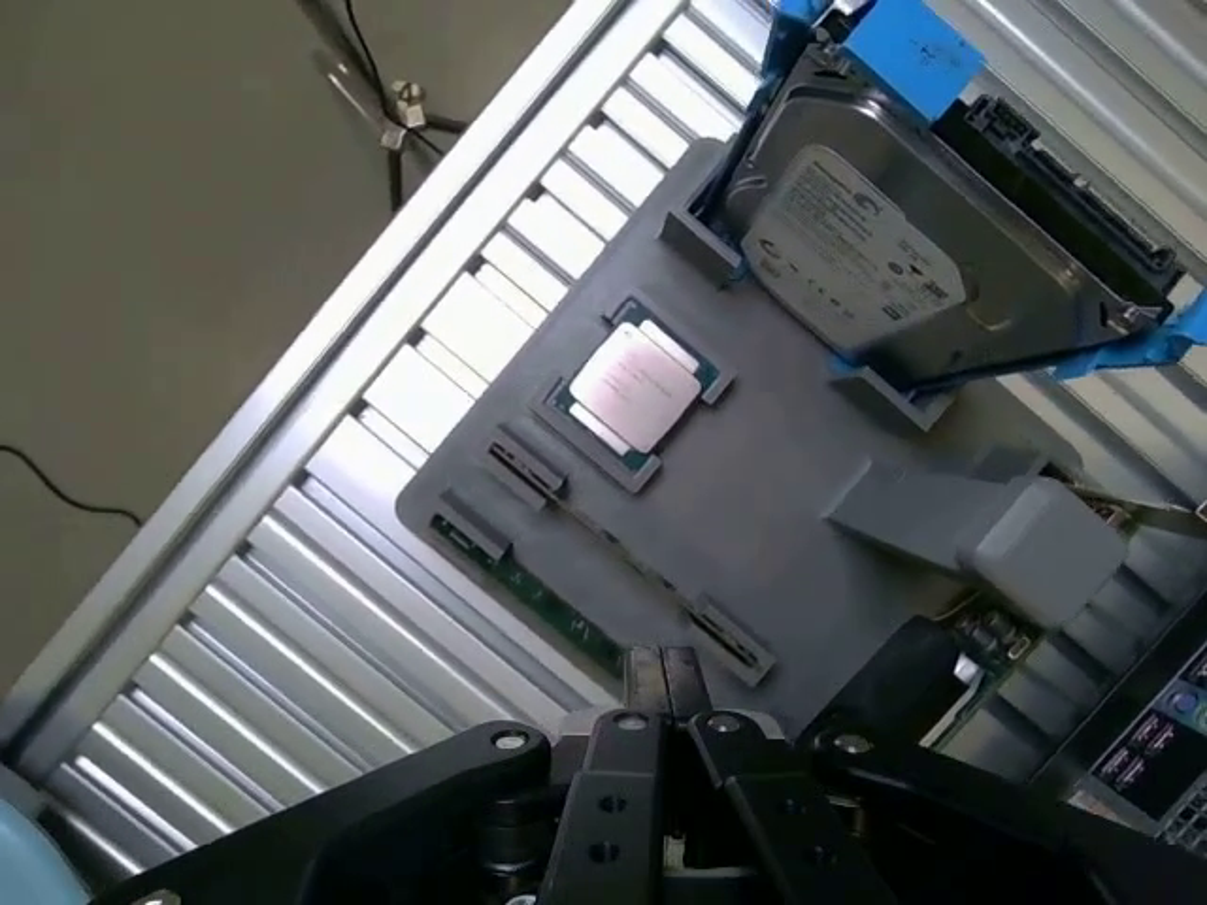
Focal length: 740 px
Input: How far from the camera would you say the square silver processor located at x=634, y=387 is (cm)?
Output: approximately 29.7 cm
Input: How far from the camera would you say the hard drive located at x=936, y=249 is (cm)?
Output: approximately 19.1 cm
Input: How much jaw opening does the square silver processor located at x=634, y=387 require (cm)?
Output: approximately 4.2 cm
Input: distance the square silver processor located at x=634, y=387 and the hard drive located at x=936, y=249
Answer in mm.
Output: approximately 132 mm
